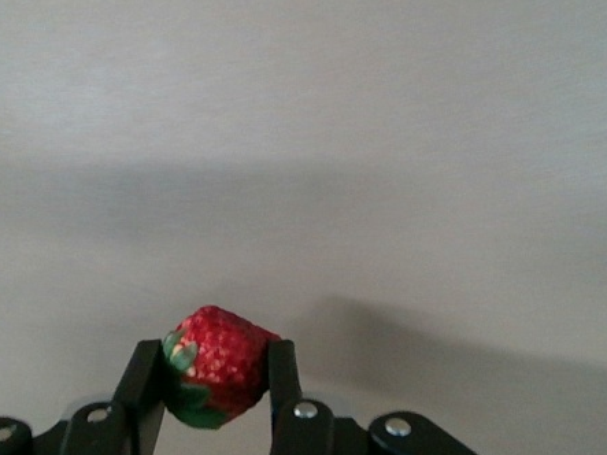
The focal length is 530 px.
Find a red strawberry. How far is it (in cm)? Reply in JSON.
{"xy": [214, 351], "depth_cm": 14.1}
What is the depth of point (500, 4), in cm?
18.4
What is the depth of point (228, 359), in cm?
14.0
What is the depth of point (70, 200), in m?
0.245
